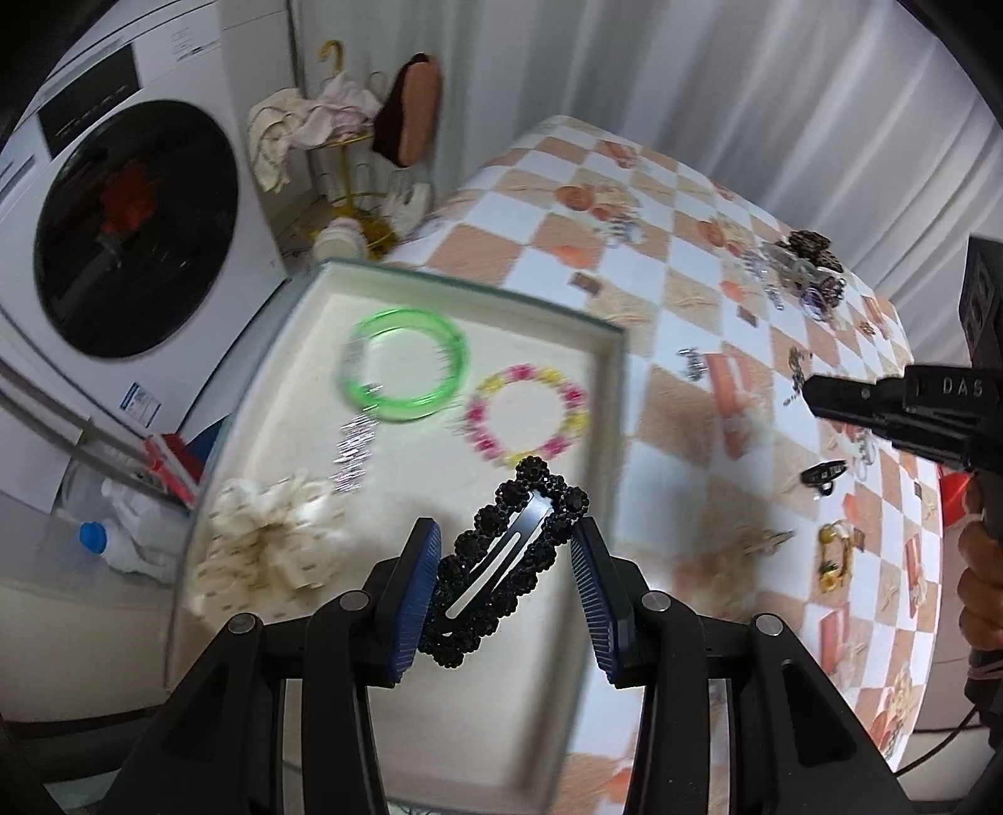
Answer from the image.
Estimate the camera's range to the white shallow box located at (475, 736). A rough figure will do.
16 cm.
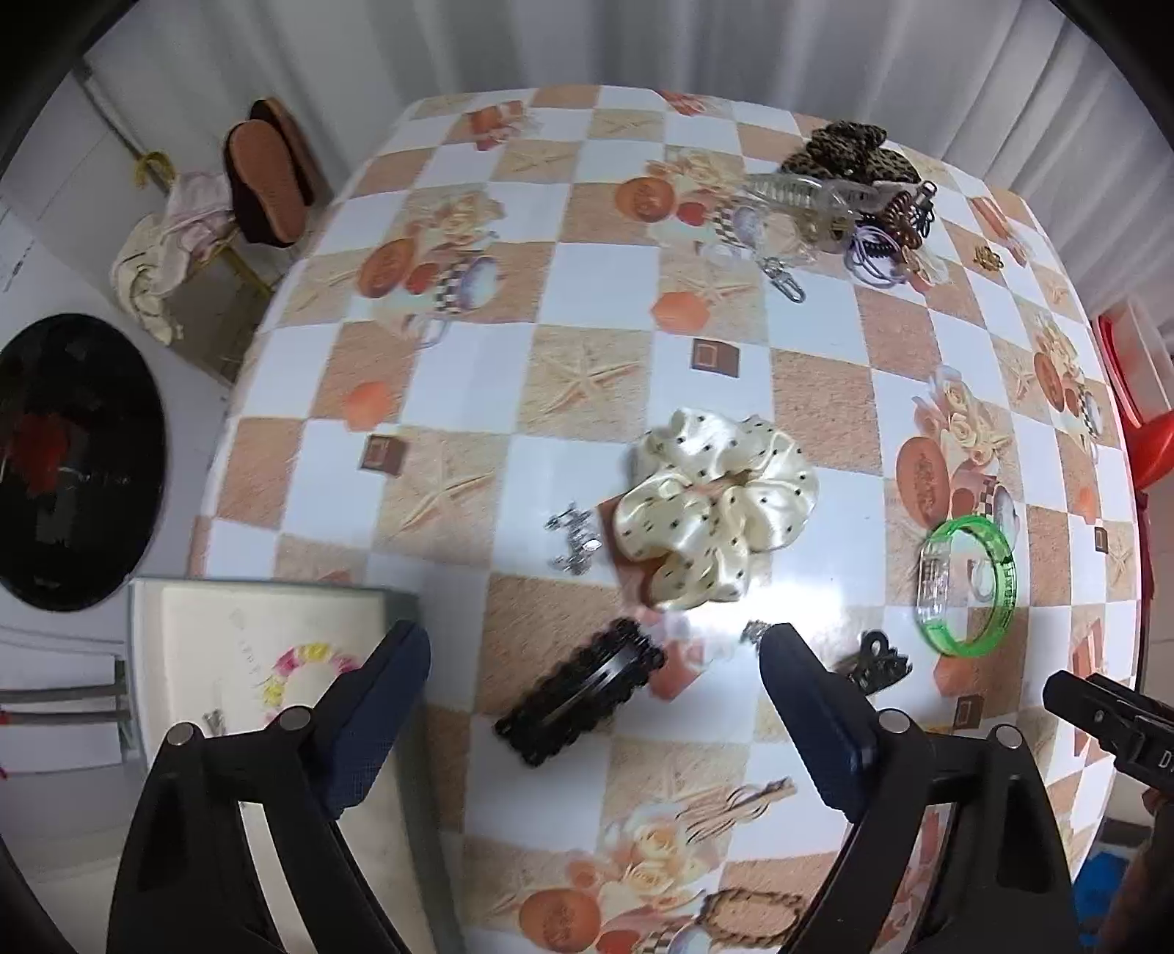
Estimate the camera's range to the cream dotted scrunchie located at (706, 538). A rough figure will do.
17 cm.
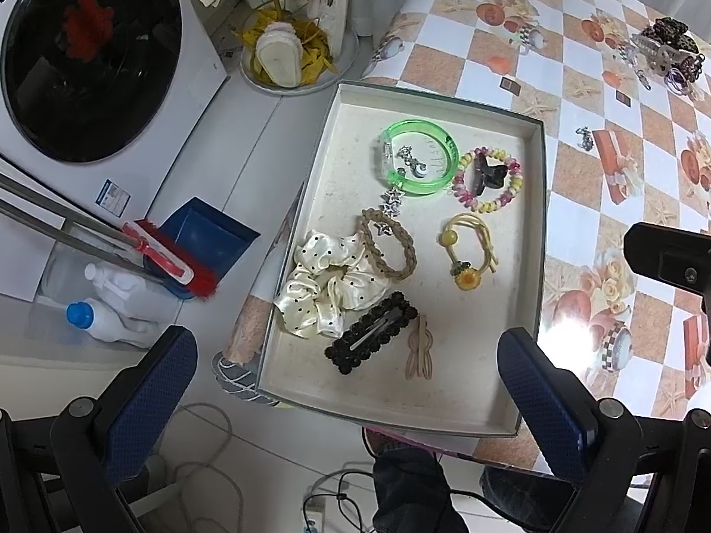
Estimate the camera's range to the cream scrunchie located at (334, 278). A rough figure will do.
29 cm.
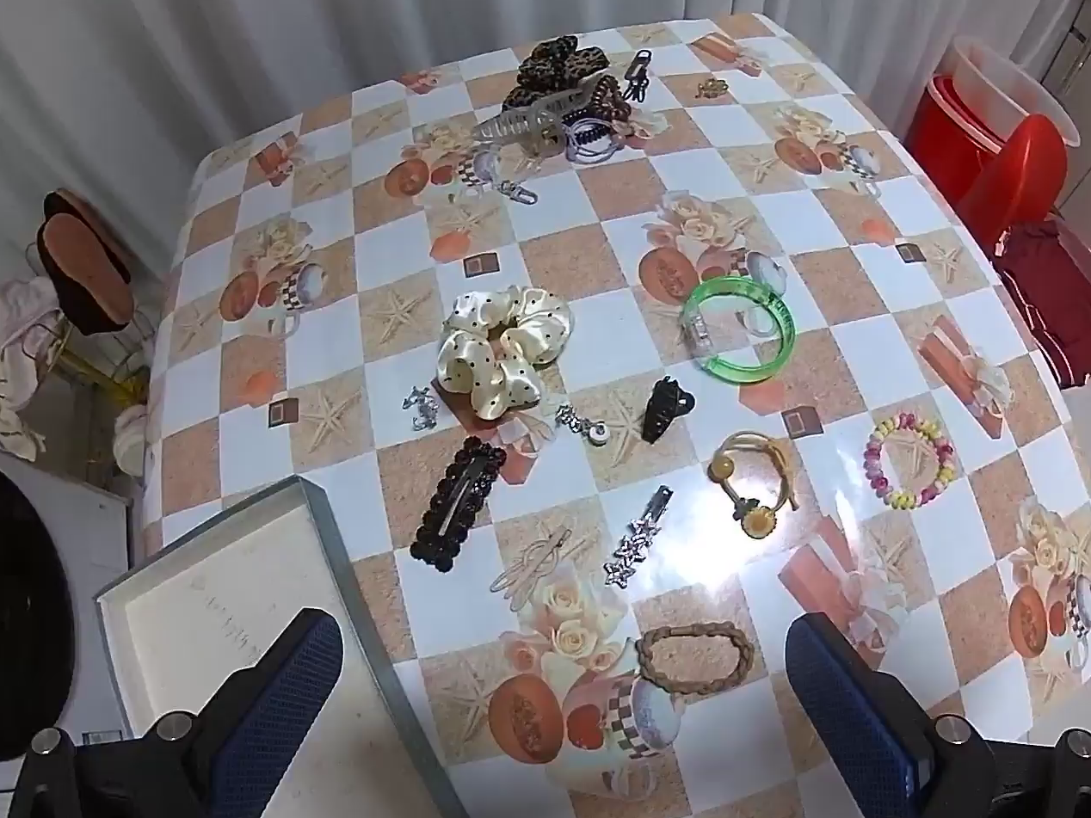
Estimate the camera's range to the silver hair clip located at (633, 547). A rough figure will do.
30 cm.
